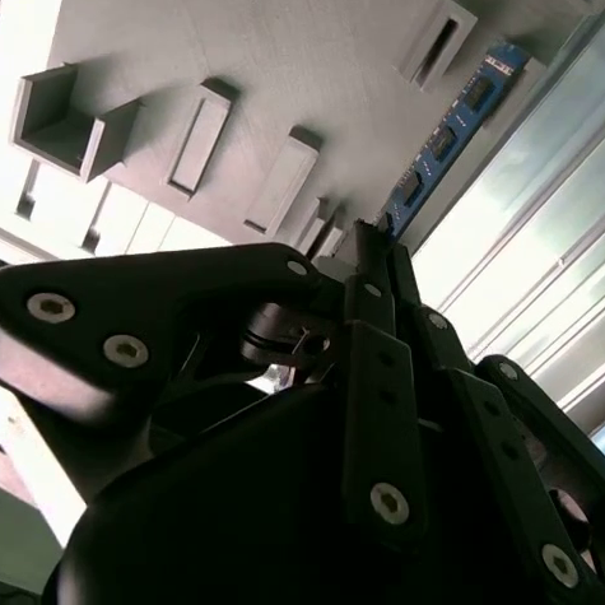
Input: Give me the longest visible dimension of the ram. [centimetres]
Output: Roughly 6.6 cm.
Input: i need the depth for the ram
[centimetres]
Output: Roughly 15.8 cm.
